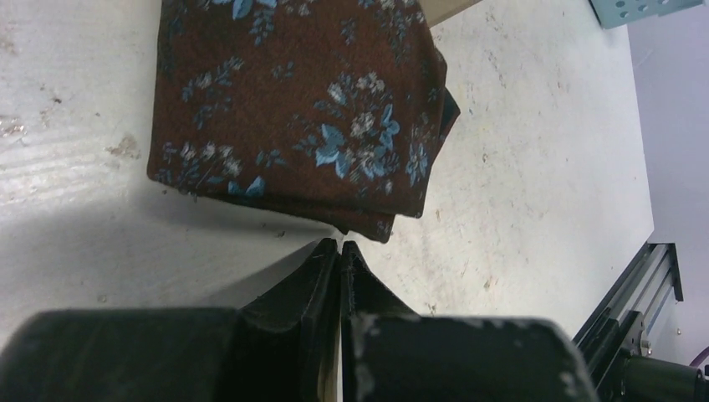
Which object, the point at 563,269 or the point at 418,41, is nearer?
the point at 418,41

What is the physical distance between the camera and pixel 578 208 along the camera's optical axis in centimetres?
33.5

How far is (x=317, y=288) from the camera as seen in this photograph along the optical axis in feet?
0.30

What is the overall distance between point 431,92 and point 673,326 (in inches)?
26.14

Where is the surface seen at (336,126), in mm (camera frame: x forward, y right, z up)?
(100, -4, 22)

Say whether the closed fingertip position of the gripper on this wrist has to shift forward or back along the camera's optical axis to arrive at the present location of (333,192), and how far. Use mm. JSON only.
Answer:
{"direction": "back", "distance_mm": 49}

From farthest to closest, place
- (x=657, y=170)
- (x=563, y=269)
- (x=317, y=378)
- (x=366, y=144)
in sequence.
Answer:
(x=657, y=170) > (x=563, y=269) > (x=366, y=144) > (x=317, y=378)

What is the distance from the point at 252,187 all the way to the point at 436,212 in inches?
5.20

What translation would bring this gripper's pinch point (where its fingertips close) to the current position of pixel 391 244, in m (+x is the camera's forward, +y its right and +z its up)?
(0.029, 0.024, -0.002)

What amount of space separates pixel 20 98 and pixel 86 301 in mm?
58

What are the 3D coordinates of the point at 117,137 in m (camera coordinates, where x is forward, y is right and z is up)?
(0.109, -0.071, 0.021)

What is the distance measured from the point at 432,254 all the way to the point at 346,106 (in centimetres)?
12.0

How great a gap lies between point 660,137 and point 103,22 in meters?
0.66

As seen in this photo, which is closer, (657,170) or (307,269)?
(307,269)

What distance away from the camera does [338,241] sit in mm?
158

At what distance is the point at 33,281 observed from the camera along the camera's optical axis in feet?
0.31

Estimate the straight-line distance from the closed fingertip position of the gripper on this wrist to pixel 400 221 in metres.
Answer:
0.05

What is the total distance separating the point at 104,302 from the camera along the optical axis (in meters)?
0.10

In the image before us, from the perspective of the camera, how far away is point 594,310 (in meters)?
0.35

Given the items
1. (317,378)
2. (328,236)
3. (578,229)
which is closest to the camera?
(317,378)

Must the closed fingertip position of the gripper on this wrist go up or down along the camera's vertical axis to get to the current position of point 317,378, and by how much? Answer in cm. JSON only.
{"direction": "down", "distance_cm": 2.2}

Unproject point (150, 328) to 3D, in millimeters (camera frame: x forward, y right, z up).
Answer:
(33, -18, -11)

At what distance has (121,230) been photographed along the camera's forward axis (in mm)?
108

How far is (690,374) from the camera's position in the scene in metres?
0.32

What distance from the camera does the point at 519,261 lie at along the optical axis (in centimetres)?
25.9

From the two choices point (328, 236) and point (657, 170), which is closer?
point (328, 236)

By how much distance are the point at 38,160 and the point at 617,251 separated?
49.1 cm
